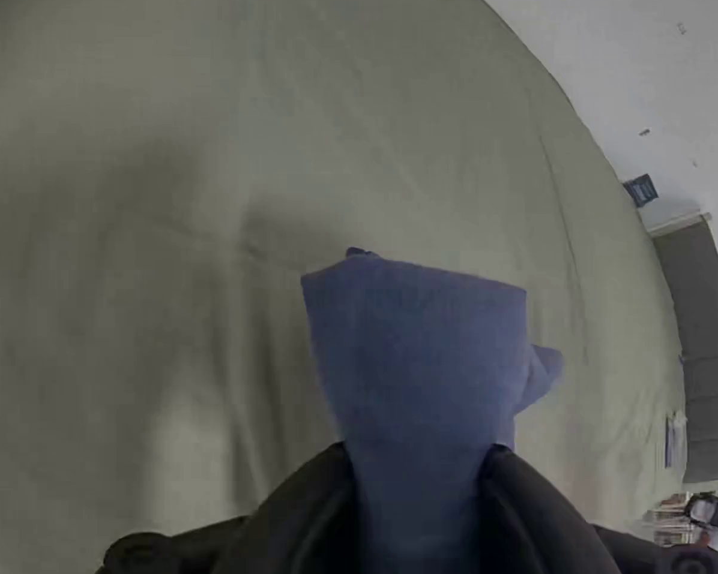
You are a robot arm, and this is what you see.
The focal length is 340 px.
distance from the point at 291,231 to the point at 476,172 (inches): 8
measured distance the point at 529,27 to the point at 660,296 (inches): 41
dist the point at 631,400 to the point at 580,411 (inches): 11
more remote of the point at 631,400 and the point at 476,172: point at 631,400
camera range to the point at 529,27 (inches): 27
